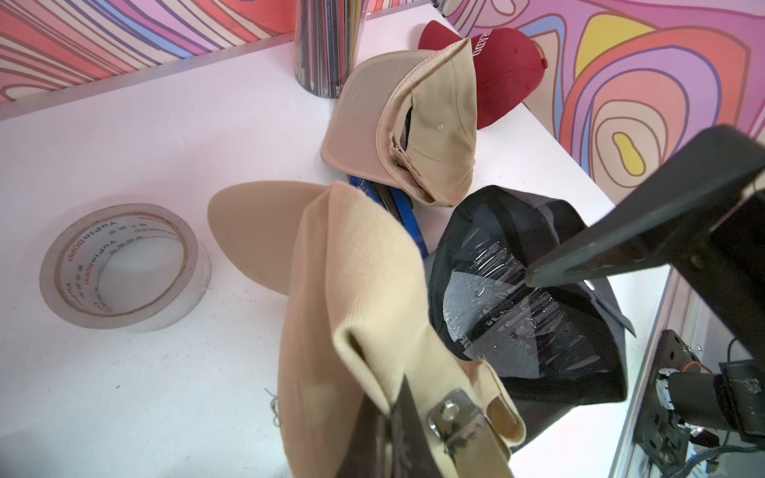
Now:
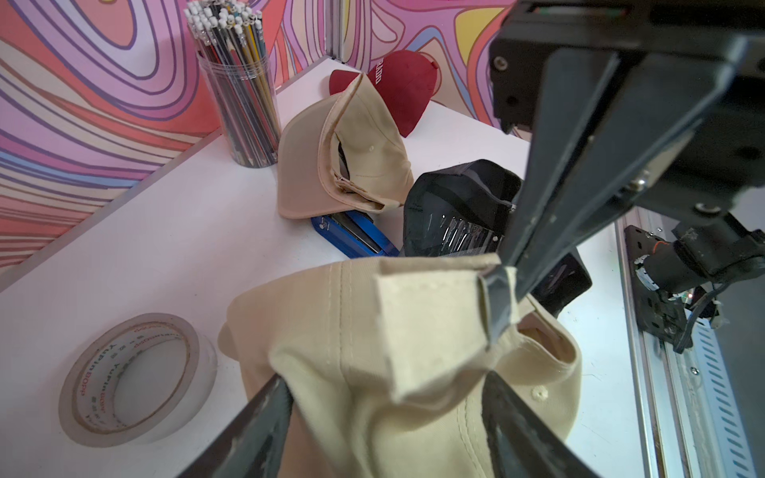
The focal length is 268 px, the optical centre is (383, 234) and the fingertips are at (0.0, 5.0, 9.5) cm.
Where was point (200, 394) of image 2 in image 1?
[183, 308]
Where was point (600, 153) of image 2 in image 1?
out of view
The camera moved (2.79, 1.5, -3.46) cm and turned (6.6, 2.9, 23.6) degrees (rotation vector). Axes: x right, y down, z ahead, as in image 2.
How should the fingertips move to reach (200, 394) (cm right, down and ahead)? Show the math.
Match in image 1: (183, 308)
Lens distortion: small, but non-square pixels can throw off triangulation
Depth ≈ 25.0 cm
Right of the camera ≈ -17.1 cm
Down from the camera ≈ 14.0 cm
Offset = (right, down, depth) - fingertips = (-17.1, 14.0, 25.0) - (0.0, 5.0, 9.5) = (-17.1, 9.0, 15.5) cm
Between the fingers? no
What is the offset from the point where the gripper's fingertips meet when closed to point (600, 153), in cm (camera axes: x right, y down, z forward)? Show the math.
Match in image 1: out of view, so can't triangulate
Depth ≈ 8.1 cm
Right of the camera = (x - centre x) · depth / focal length = (600 - 383) · 8.1 / 268 = 6.6 cm
Down from the camera = (y - centre y) · depth / focal length = (153 - 234) · 8.1 / 268 = -2.4 cm
Offset = (right, down, depth) - fingertips = (6.6, -2.4, 8.1) - (0.0, 5.0, 9.5) = (6.6, -7.4, -1.4) cm
Between the fingers? no
